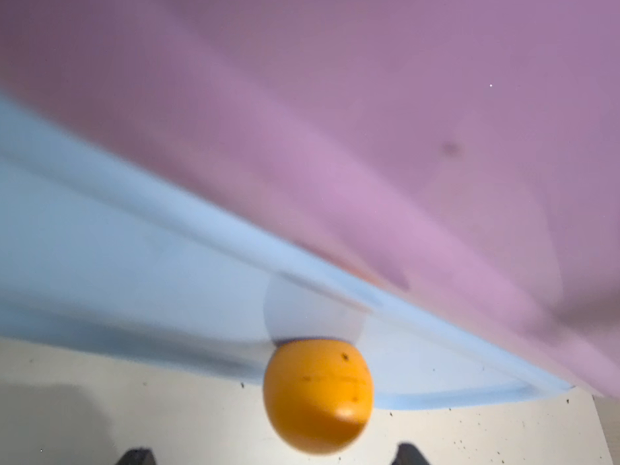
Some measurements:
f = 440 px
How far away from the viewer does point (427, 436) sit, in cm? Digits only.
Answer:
22.1
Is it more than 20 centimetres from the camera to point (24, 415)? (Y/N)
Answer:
N
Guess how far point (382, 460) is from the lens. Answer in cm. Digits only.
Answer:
18.6
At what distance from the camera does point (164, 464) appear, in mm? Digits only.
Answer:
109
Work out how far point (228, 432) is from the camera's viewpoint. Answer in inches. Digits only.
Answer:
5.0
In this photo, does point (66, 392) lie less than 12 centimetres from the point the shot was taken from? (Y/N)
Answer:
Y
